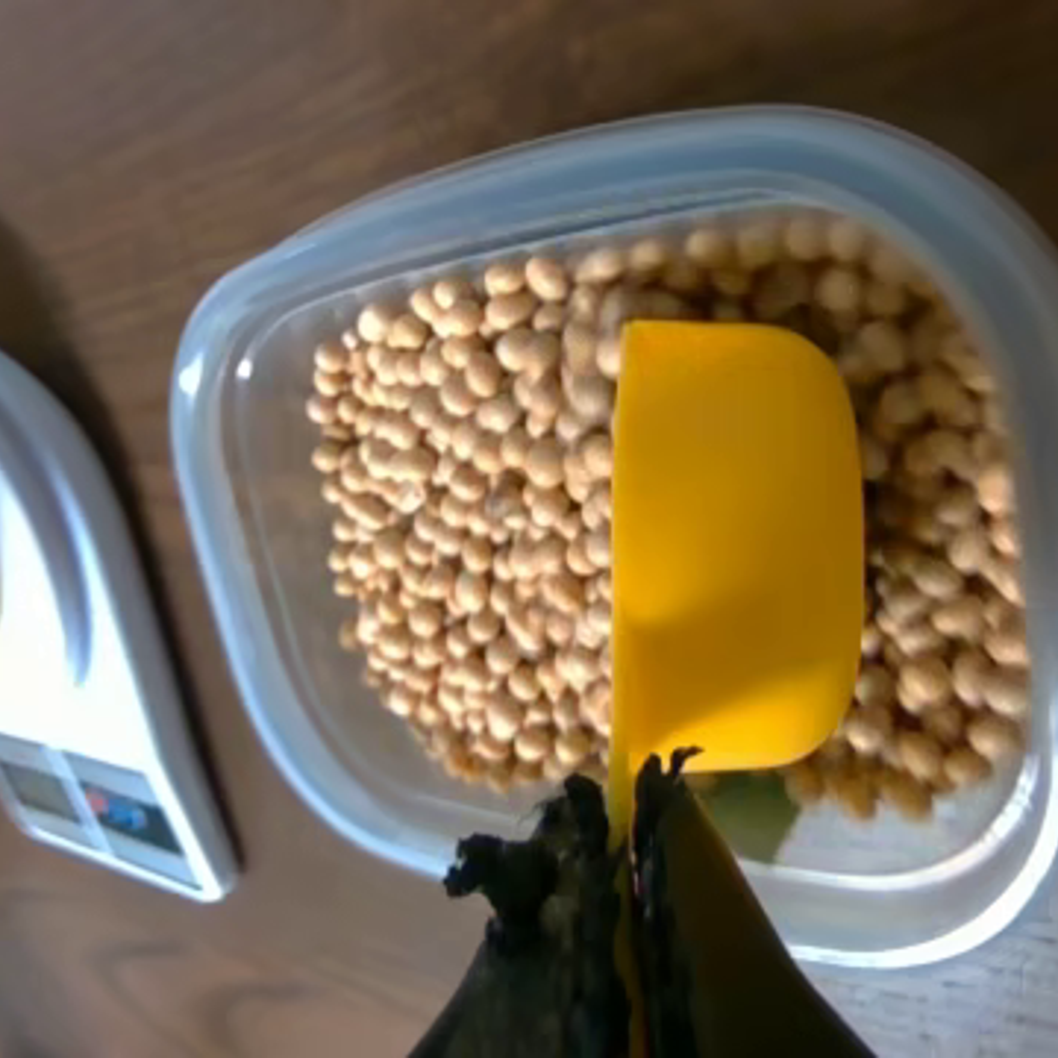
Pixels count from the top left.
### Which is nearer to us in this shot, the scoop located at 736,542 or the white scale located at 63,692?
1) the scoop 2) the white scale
1

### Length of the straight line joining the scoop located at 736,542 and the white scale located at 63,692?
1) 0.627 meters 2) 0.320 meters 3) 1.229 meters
2

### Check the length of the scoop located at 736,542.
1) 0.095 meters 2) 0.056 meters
2

